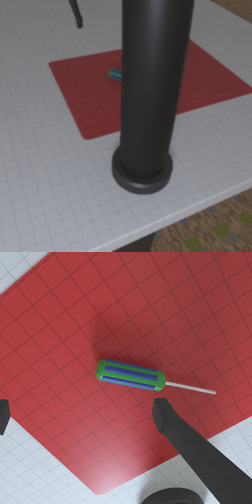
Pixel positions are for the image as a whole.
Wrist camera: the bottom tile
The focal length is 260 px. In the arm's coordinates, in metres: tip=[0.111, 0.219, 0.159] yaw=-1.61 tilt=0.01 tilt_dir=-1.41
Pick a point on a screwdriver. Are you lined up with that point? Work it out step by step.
Screwdriver: pixel (136, 376)
Spot straight below the gripper: (80, 351)
Gap right in the image ≈ 0.052 m
Gap up in the image ≈ -0.016 m
Image right, in the arm's axes = (cos(yaw), sin(yaw)) = (cos(-1.61), sin(-1.61)) = (-0.039, -0.999)
Image up, in the arm's axes = (-sin(yaw), cos(yaw)) = (0.999, -0.039)
Move = gap right × image right + gap up × image up = 0.052 × (-0.039, -0.999) + (-0.016) × (0.999, -0.039) = (-0.018, -0.051) m
New position = tip + move = (0.111, 0.219) + (-0.018, -0.051) = (0.093, 0.168) m
Length of the move = √((-0.018)² + (-0.051)²) = 0.054 m
Lined up (within 0.02 m)? 0.054 ≥ 0.02, so no
